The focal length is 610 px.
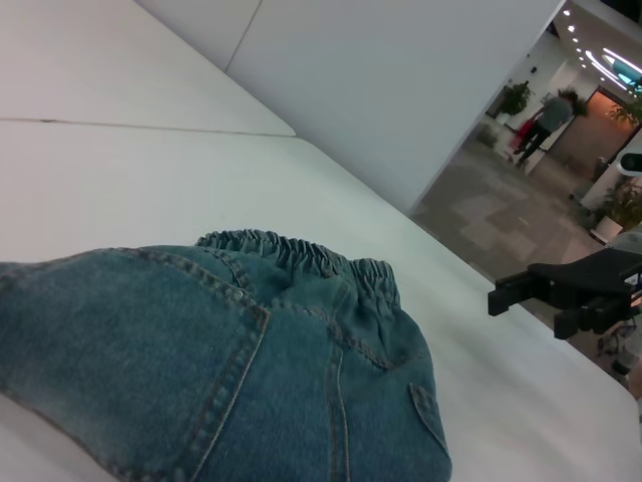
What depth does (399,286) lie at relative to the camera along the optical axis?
0.641 metres

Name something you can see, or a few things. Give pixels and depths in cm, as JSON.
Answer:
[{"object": "pale panelled wall", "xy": [401, 90], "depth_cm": 88.6}]

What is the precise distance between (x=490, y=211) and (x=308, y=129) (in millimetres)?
3825

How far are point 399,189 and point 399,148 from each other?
0.061 metres

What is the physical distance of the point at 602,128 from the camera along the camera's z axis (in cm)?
578.4

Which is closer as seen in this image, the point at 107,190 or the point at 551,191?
the point at 107,190

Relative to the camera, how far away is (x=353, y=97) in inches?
36.20

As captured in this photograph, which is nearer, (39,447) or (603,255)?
(39,447)

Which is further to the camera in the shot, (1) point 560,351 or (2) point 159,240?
(1) point 560,351

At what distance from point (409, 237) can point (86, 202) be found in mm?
459

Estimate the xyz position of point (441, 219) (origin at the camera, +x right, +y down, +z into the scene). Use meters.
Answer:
(0.774, -0.148, 3.711)

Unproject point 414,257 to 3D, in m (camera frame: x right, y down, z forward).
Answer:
(0.123, 0.017, 0.748)

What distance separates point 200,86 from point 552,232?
4794 mm

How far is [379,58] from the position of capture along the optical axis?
89.0cm

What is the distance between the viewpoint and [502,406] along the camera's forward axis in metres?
0.542

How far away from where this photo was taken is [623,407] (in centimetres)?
70.3

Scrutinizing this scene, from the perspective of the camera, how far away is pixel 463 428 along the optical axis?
474 millimetres

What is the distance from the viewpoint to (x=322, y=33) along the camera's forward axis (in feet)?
3.023
